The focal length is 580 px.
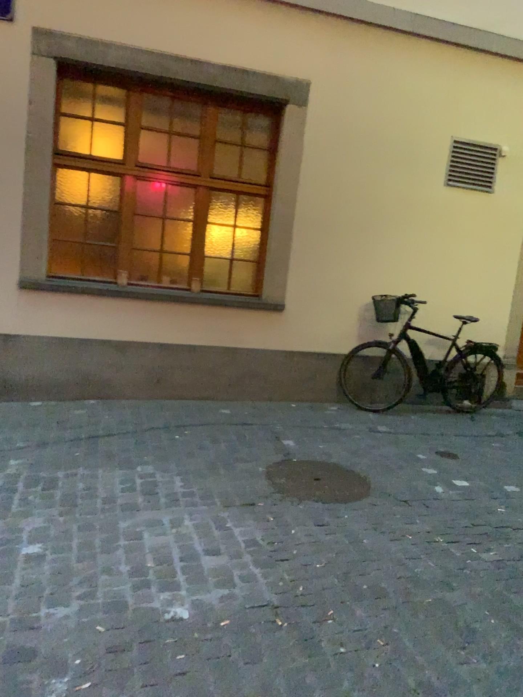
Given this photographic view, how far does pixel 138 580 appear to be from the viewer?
99.1 inches

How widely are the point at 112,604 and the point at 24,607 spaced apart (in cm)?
33

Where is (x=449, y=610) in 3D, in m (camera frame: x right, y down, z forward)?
(0.79, 1.13, 2.43)

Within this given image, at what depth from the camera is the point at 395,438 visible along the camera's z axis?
4957 millimetres

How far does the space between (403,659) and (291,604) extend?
50cm

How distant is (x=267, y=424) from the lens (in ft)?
16.3

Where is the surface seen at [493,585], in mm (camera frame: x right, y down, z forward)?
(1068, 1124, 2666)

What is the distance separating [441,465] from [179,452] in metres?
1.96

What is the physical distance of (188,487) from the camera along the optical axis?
3.60 meters

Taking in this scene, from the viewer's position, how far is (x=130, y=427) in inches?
181

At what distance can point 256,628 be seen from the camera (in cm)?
222

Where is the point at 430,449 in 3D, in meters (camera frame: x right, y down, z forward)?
(1.39, 0.89, 4.75)

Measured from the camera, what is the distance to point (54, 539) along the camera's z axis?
9.30 ft

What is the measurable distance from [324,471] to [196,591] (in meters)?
1.76

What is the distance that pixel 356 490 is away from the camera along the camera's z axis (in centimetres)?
376

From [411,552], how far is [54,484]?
208 cm

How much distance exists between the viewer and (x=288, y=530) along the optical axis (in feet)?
10.2
